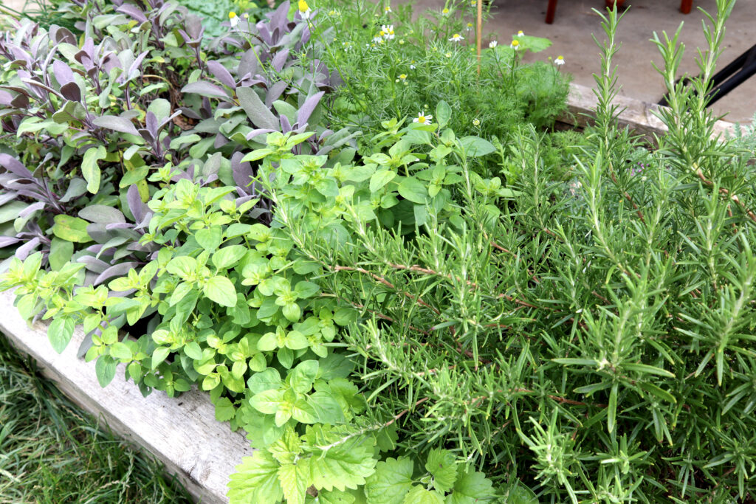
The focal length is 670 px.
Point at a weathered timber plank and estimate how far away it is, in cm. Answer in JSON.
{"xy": [627, 116], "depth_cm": 103.1}
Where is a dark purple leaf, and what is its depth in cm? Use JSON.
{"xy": [205, 89], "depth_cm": 91.6}
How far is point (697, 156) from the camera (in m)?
0.55
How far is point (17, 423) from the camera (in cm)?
93.7
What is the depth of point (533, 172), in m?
0.63
